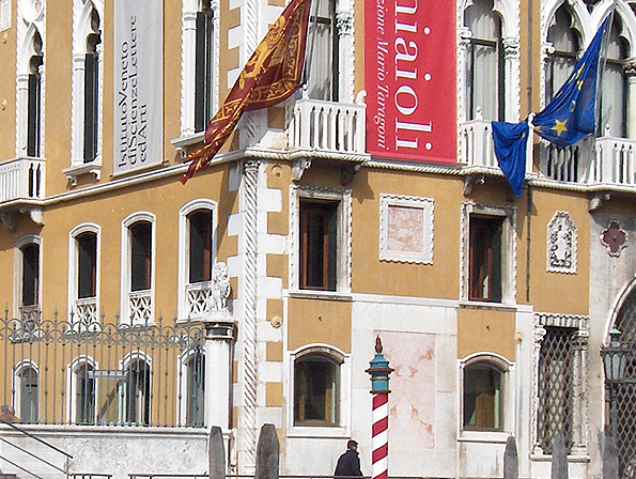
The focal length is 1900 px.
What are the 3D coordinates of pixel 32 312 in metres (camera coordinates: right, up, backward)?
(-4.37, -1.12, -28.88)

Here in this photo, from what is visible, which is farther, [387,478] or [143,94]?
[143,94]

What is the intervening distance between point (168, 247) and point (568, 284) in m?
5.53

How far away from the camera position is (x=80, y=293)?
2774cm

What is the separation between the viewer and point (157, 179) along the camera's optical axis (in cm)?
2589

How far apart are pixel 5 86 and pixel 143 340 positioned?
717 cm

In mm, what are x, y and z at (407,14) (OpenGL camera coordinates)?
(1178, 2957, -24973)

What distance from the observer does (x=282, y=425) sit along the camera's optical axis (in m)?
23.7

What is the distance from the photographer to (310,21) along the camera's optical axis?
24569 mm

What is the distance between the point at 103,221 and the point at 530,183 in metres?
6.17

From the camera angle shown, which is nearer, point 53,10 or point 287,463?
point 287,463

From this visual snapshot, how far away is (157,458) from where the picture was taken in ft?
74.9

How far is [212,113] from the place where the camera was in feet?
82.6

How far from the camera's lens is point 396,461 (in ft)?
79.4

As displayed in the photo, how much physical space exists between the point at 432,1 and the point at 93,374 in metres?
6.85

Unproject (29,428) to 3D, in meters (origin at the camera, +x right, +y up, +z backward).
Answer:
(-3.43, -2.25, -22.48)

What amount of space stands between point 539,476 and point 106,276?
670 centimetres

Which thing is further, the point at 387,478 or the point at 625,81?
the point at 625,81

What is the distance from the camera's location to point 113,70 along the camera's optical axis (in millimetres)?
27379

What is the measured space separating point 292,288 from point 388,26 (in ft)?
12.3

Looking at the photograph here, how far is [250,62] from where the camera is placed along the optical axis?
77.0 ft
